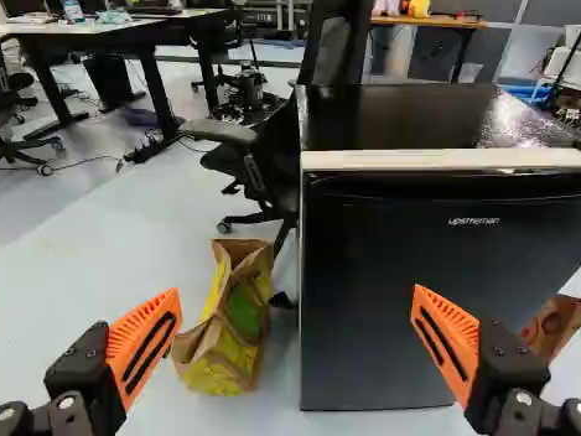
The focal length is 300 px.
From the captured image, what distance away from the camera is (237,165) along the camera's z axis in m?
1.092

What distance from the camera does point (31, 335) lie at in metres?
1.061

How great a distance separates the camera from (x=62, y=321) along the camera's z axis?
1103mm

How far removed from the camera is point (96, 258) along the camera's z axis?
1.366 metres

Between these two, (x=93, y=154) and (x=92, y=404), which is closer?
(x=92, y=404)

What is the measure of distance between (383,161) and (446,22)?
8.336 feet

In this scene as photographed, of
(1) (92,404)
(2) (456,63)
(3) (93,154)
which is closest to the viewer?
(1) (92,404)

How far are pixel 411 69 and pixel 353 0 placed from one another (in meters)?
2.593

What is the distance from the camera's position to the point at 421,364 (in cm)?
65.8

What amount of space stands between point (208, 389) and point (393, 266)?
715mm

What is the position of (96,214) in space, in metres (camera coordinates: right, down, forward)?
(-1.065, -0.015, 1.634)

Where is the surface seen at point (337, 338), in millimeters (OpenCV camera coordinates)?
(96, 245, 584)

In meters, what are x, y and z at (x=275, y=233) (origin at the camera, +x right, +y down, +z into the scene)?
(-0.072, 0.079, 1.469)

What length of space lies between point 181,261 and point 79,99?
301.8cm

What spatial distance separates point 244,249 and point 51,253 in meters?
1.079

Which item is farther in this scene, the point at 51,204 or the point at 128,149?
the point at 128,149

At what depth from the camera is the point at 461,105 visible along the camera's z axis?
0.549 metres

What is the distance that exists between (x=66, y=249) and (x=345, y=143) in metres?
1.536

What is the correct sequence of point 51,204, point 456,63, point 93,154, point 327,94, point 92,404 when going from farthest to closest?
point 456,63 → point 93,154 → point 51,204 → point 327,94 → point 92,404

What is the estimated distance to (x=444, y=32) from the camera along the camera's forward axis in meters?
2.614

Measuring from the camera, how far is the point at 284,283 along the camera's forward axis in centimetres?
121.3

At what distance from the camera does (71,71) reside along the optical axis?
4.196 m
